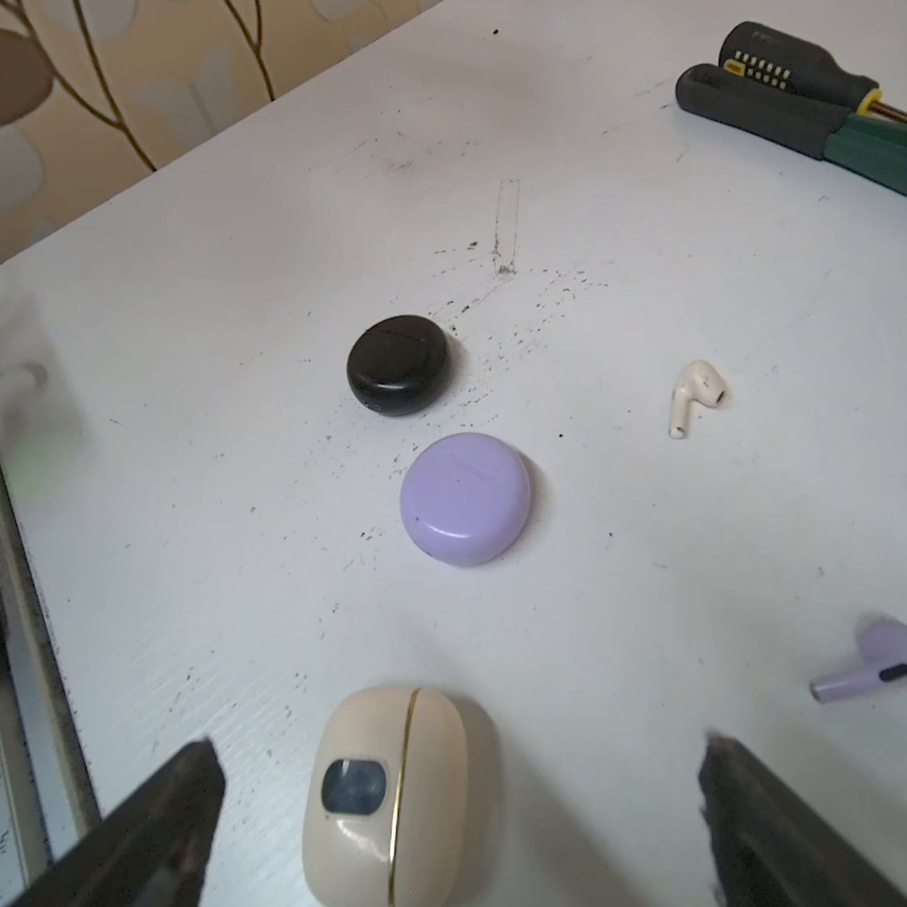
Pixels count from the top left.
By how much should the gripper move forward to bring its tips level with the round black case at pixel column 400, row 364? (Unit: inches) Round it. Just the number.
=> 7
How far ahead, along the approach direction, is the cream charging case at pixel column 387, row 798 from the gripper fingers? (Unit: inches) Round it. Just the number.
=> 1
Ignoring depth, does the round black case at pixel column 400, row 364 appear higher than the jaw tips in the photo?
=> yes
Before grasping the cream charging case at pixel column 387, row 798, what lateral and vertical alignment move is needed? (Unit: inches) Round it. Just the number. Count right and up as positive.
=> (-1, -2)
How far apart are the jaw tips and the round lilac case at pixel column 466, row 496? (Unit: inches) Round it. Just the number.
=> 4
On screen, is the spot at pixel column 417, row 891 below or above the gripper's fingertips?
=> below
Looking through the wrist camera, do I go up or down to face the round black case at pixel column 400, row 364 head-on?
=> up
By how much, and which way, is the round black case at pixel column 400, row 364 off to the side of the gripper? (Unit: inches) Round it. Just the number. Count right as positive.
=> -1
